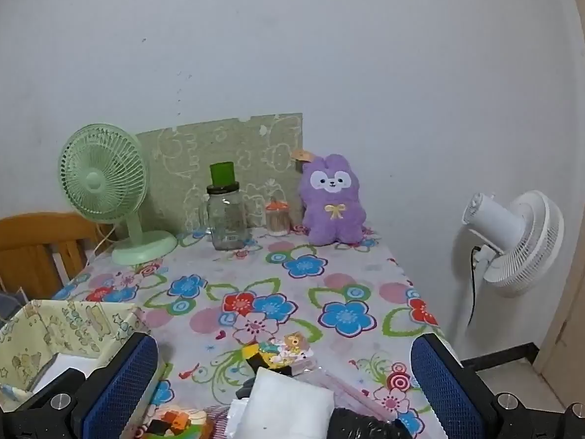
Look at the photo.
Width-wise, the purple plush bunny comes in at 0.12m.
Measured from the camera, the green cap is 0.61m away.
